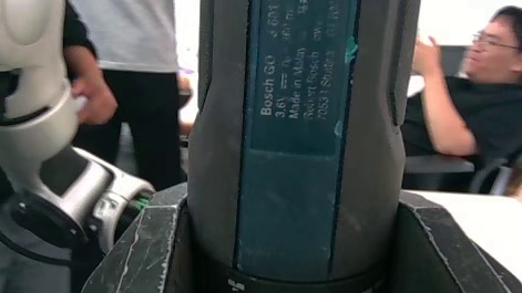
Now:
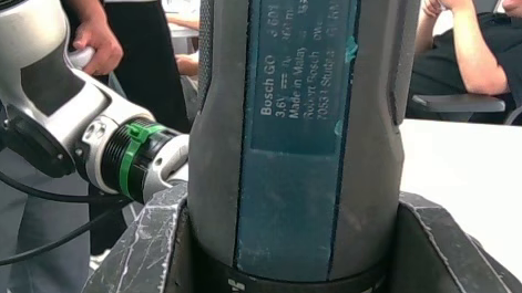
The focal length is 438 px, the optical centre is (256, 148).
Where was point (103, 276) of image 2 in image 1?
on the gripper
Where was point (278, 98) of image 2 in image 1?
moved
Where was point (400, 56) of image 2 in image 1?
on the gripper
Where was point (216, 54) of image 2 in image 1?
on the gripper
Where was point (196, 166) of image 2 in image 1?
on the gripper
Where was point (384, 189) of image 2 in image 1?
on the gripper
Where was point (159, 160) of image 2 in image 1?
hidden
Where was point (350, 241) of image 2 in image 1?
on the gripper
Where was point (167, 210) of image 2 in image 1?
on the gripper
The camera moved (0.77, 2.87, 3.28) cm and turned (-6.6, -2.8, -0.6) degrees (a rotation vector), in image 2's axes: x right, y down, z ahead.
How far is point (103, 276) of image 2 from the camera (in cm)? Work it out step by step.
Same point in image 1: it moves with the camera, so can't triangulate
Depth by eye: about 6.3 cm
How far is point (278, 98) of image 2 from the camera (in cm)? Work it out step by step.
Same point in image 1: it moved, so can't triangulate
Depth by eye: about 6.3 cm
